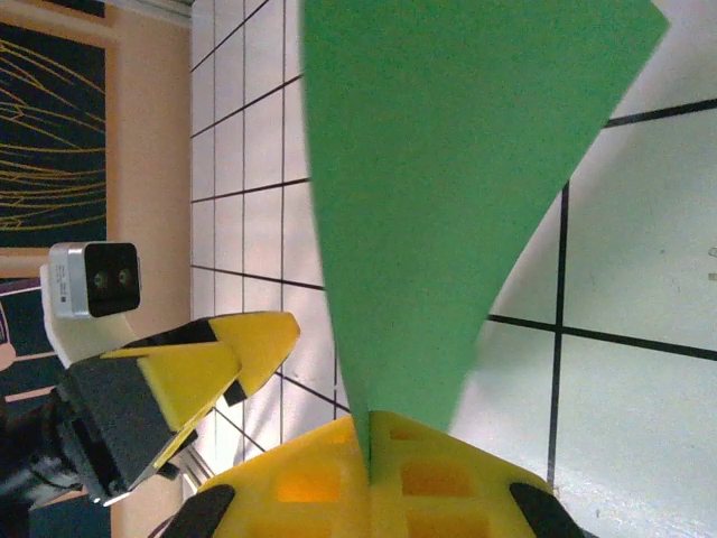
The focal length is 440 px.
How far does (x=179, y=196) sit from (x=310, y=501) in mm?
761

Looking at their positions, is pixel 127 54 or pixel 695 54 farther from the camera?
pixel 127 54

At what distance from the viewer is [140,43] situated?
69.9 centimetres

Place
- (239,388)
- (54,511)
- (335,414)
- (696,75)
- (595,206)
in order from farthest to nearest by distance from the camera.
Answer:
1. (54,511)
2. (335,414)
3. (239,388)
4. (595,206)
5. (696,75)

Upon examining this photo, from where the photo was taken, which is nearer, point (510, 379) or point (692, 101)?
point (692, 101)

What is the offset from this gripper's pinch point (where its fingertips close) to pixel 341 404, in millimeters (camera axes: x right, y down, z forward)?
(-17, 79, 292)

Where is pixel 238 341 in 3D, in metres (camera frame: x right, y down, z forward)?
(-0.078, 0.044, 0.287)

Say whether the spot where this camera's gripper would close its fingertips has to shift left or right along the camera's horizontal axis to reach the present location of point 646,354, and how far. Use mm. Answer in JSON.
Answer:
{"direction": "right", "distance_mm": 126}

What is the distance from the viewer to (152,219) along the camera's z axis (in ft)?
2.374

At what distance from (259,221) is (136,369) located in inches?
13.17

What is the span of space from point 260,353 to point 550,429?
0.176m

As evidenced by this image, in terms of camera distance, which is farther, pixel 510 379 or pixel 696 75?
pixel 510 379

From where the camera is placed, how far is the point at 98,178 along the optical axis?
67.8 cm

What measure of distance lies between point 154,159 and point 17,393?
404mm

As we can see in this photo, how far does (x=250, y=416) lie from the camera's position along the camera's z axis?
0.539 m

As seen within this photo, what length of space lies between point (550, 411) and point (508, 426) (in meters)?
0.030

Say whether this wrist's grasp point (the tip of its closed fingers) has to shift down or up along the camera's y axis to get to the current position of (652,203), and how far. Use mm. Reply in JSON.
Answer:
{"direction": "up", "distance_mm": 65}

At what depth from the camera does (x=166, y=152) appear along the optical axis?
72.8cm

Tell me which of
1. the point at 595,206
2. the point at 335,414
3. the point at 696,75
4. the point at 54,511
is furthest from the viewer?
the point at 54,511

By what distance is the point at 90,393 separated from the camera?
189mm

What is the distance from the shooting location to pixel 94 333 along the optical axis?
0.820 feet

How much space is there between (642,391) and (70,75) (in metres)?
0.796

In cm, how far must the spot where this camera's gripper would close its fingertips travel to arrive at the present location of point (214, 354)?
12.4

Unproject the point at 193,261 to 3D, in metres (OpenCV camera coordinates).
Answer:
(-0.260, -0.019, 0.696)

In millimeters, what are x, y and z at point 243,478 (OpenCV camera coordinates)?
(-17, 31, 66)

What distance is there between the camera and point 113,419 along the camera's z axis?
0.188m

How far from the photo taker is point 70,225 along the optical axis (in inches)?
26.02
